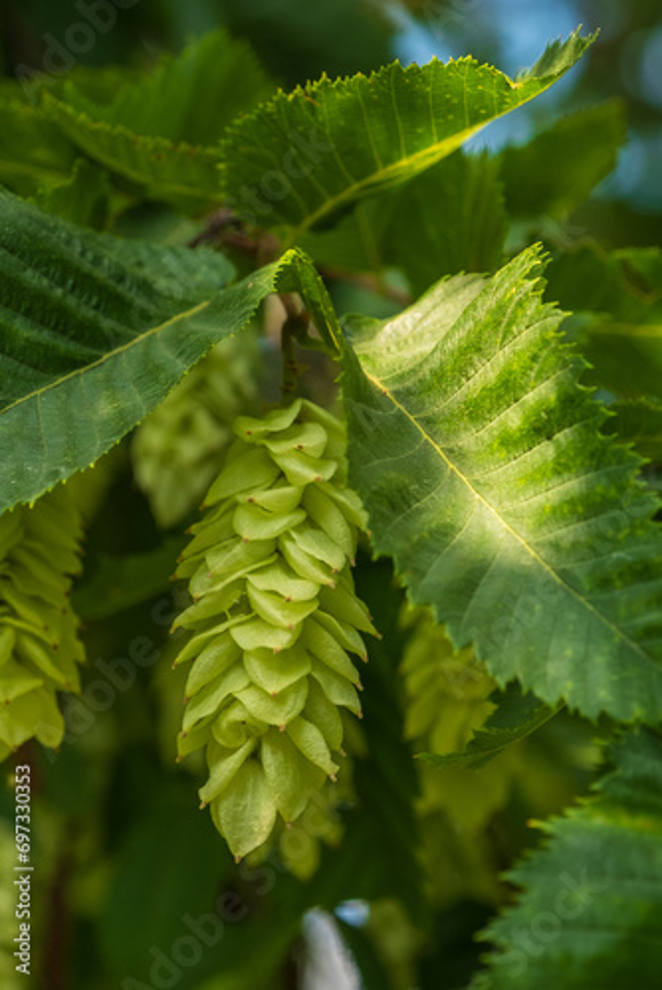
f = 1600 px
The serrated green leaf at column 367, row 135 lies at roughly 20 cm from the camera.
